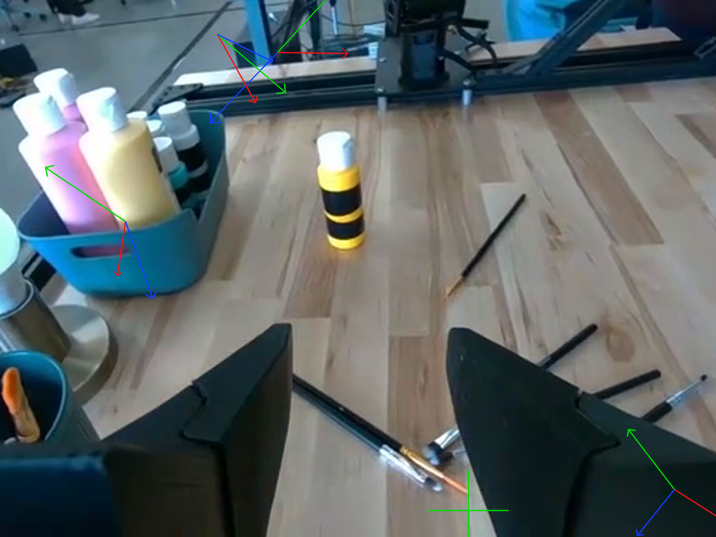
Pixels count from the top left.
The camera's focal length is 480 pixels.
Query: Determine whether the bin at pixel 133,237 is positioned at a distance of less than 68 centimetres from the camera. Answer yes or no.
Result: Yes
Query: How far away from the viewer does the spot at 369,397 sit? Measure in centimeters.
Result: About 31.6 centimetres
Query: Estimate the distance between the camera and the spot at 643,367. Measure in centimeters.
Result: About 31.5 centimetres
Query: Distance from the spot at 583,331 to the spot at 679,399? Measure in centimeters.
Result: About 6.5 centimetres
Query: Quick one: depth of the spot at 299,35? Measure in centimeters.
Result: About 237.6 centimetres
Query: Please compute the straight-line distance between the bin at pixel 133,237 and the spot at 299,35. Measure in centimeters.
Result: About 232.2 centimetres
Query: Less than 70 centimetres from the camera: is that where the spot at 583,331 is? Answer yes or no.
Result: Yes
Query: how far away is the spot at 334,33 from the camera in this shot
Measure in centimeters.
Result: About 269.1 centimetres
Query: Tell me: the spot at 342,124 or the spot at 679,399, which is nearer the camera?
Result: The spot at 679,399
